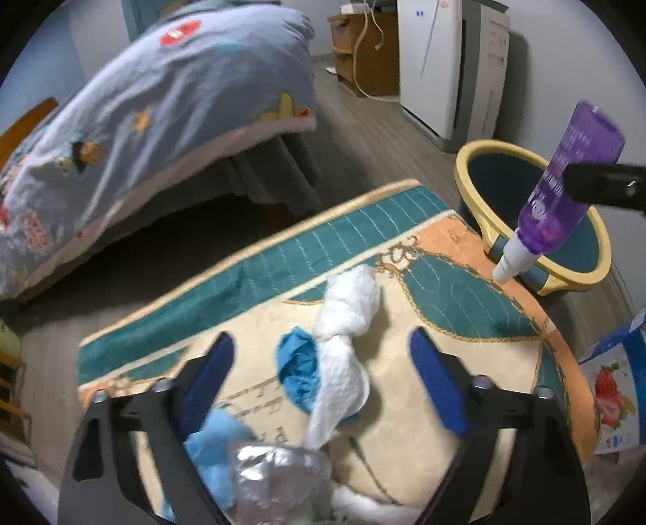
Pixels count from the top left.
Distance to the spot at column 464, row 281 exceeds distance to the light blue mask at column 209, row 442 by how much?
Options: 41 mm | 11 mm | 21 mm | 81 mm
=> 81 mm
Distance to the patterned rug at column 444, row 299 exceeds distance to the twisted white tissue at column 342, row 343 by how much?
Options: 151 mm | 81 mm | 43 mm
=> 43 mm
Distance to the spot at column 280, row 76 exceeds distance to the spot at column 285, row 301 by how much?
Options: 32 mm | 69 mm
=> 32 mm
Distance to the spot at column 209, row 237 exceeds distance to the crumpled teal scrap at column 296, row 369 by how much?
Options: 676 mm | 295 mm | 1022 mm | 447 mm
=> 447 mm
